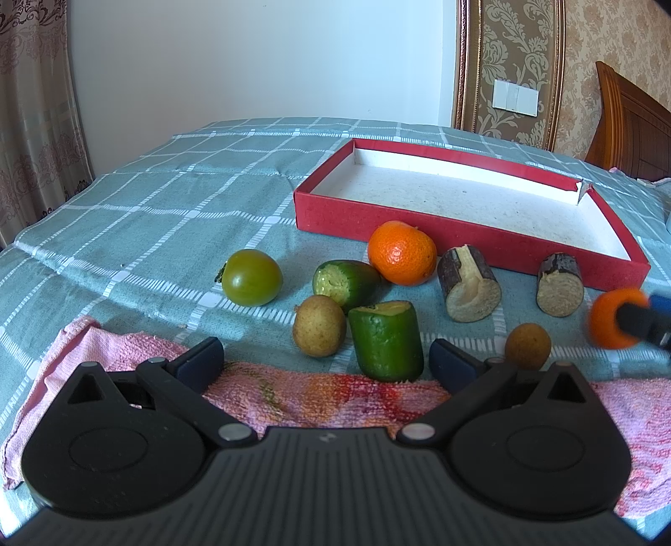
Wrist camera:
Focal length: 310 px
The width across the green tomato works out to 1.4in.
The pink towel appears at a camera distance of 4.7in.
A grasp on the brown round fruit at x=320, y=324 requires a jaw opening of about 1.0in.
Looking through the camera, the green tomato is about 6.7in away.
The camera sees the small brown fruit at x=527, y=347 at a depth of 5.1in.
